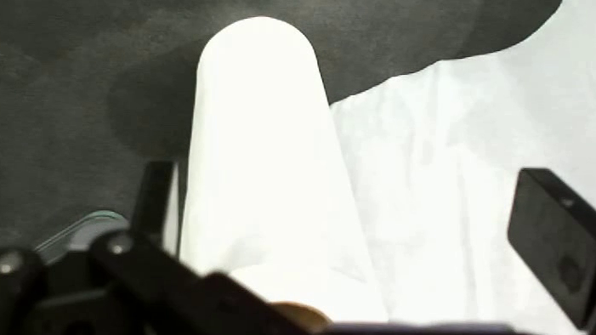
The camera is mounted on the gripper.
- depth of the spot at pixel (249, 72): 31.5 cm.
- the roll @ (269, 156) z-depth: 24.6 cm.
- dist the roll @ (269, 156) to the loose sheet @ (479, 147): 19.7 cm.
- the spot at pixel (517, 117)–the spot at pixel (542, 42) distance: 4.9 cm.
